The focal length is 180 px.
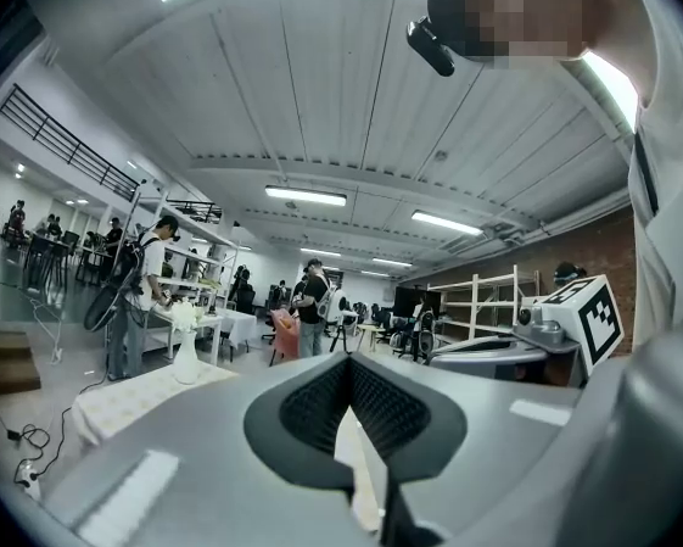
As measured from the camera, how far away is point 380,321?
5.024 metres

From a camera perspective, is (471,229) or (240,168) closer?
(240,168)

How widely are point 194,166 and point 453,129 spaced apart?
3493mm

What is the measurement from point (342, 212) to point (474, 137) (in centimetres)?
259.8

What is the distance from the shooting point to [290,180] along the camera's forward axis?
2565 millimetres

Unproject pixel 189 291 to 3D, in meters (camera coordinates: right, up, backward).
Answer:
(-2.267, -0.299, -2.308)

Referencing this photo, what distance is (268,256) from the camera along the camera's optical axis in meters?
5.072

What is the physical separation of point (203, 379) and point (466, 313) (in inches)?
180.90

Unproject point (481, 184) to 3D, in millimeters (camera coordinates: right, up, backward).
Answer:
(1895, 1188, -1948)

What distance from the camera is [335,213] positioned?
3.635 metres

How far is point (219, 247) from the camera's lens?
11.056 ft

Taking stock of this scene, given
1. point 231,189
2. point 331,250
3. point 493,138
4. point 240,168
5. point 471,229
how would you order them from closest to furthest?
point 493,138 < point 240,168 < point 471,229 < point 231,189 < point 331,250

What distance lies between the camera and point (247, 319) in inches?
109.33

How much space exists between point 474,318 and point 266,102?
176.50 inches

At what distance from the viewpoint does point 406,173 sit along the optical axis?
2131 millimetres

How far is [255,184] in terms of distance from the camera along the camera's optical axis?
2.856 metres

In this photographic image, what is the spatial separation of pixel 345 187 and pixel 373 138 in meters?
1.023

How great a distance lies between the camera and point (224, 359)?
2.375 m

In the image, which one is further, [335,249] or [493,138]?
[335,249]

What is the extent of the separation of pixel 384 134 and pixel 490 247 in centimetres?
321.2

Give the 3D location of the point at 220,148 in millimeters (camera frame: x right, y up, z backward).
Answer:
(-1692, 1715, -1968)

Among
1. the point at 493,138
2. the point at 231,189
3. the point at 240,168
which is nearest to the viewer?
the point at 493,138

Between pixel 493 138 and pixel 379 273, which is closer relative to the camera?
pixel 493 138
